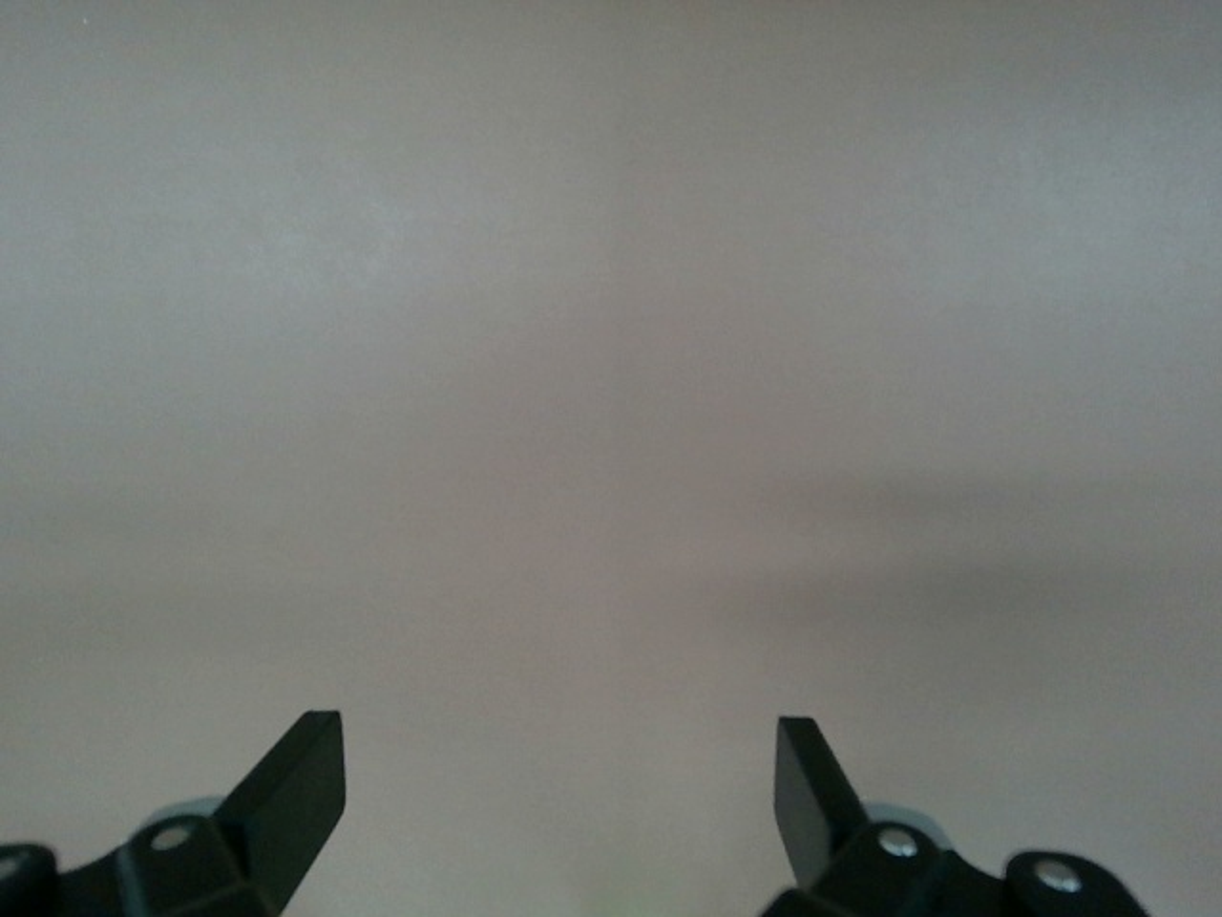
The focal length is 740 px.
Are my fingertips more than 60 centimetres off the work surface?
no
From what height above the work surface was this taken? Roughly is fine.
56 centimetres
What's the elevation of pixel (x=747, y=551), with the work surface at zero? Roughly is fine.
0 centimetres
